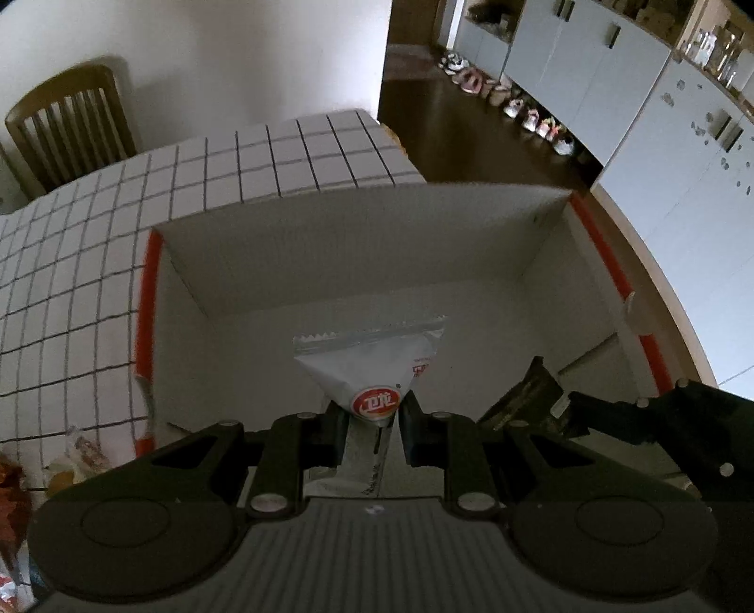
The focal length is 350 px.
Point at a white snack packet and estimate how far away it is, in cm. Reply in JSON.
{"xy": [368, 358], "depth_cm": 12.1}
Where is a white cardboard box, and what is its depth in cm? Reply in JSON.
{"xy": [377, 244], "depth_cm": 23.2}
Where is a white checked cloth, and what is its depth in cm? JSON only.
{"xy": [94, 259], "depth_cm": 27.2}
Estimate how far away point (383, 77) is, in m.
1.914
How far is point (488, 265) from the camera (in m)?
0.279
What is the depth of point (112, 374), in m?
0.227
